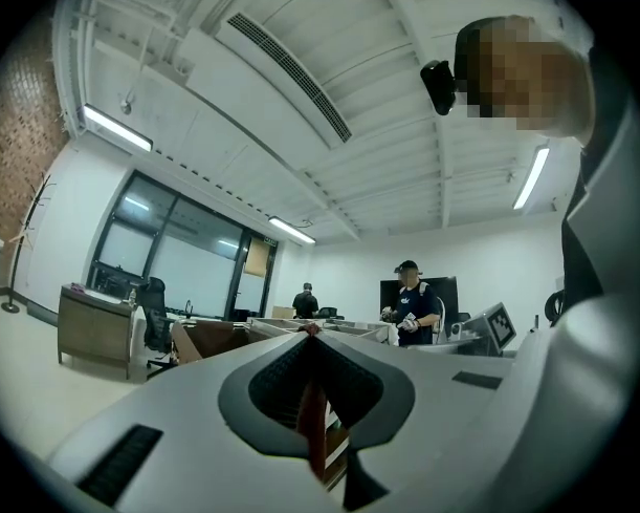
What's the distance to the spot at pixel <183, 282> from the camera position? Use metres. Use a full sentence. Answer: In this image, the depth of the spot at pixel <183, 282> is roughly 2.41 m.
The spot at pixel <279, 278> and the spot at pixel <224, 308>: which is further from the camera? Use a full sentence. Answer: Between the spot at pixel <279, 278> and the spot at pixel <224, 308>, the greater distance from the camera belongs to the spot at pixel <279, 278>.
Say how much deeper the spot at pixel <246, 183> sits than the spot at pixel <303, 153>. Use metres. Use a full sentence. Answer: Behind the spot at pixel <303, 153>, at a greater camera distance, sits the spot at pixel <246, 183>, by 1.05 m.
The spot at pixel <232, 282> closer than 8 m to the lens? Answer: Yes.
